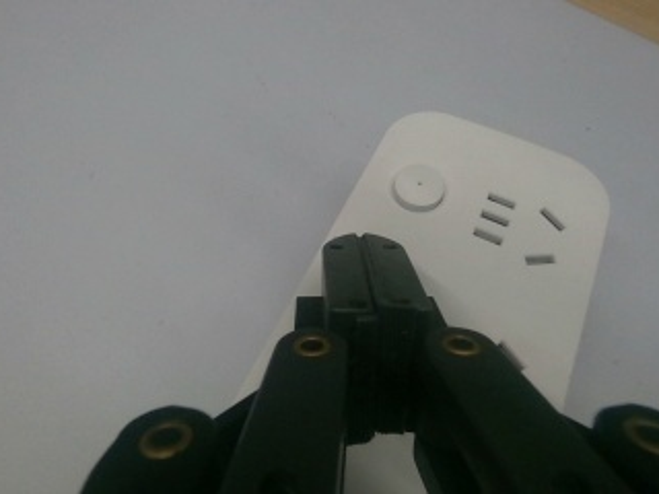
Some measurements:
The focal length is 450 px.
**Question:** Which sits in front relative to the camera, the surface at (497, 210) or the surface at (196, 103)? Format: JSON
**Answer:** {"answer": "surface at (497, 210)"}

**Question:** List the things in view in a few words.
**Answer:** black gripper, white power socket, pale grey surface

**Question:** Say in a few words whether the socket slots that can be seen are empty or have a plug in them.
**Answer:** Empty, no plug inserted

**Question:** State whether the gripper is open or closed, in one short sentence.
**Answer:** The gripper is closed.

